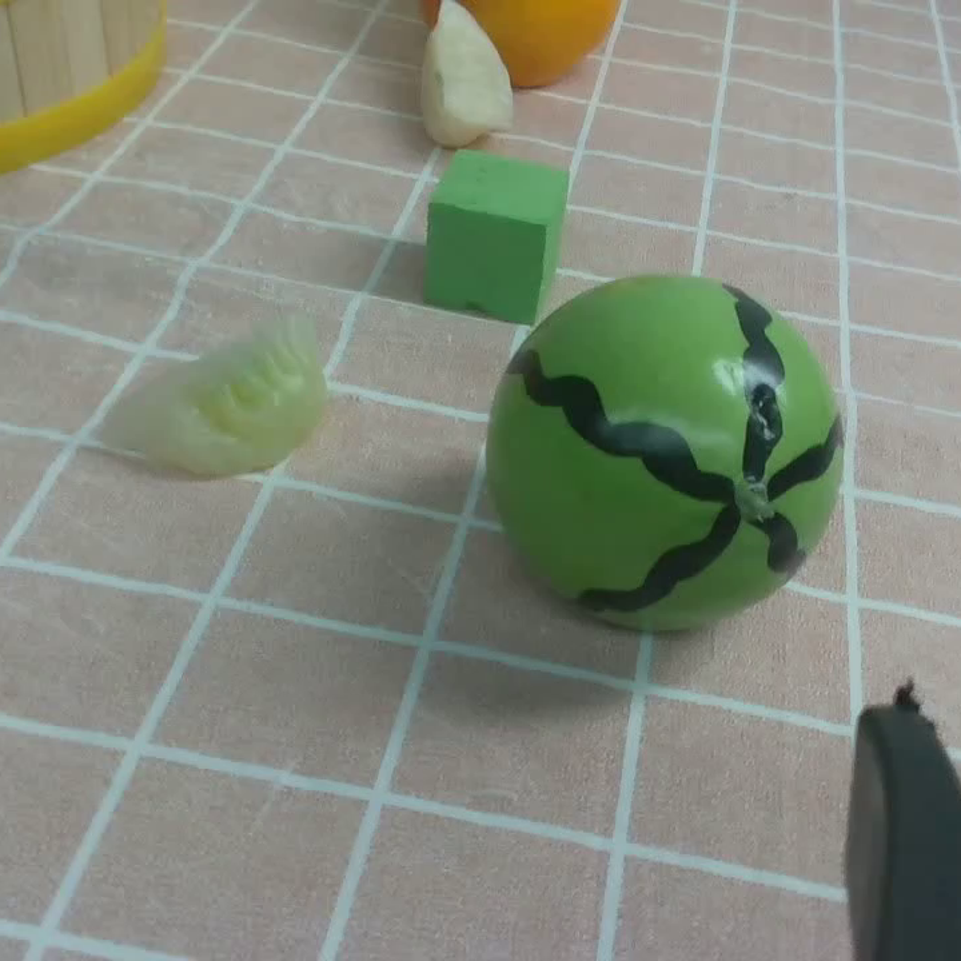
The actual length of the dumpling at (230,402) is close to 2.0 inches.
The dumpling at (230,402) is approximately 1.2 inches in width.
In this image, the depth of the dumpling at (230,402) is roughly 11.5 inches.
